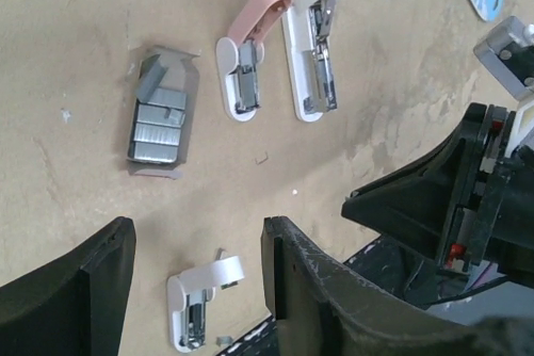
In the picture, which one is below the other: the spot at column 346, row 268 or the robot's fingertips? The spot at column 346, row 268.
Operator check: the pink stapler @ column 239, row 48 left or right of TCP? Right.
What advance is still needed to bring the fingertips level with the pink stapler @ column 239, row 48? Approximately 0.198 m.
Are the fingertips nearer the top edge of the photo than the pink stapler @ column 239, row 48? No.
